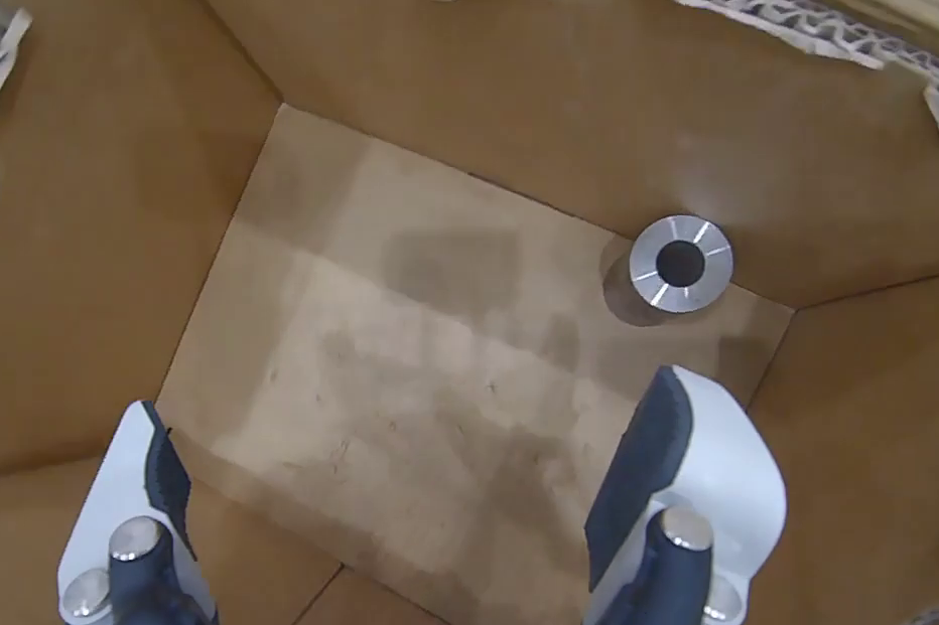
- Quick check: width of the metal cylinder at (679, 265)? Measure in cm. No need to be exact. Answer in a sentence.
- Measured across, the metal cylinder at (679, 265) comes to 4 cm.
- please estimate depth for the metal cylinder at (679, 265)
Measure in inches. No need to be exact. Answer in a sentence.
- The metal cylinder at (679, 265) lies at roughly 8 in from the camera.
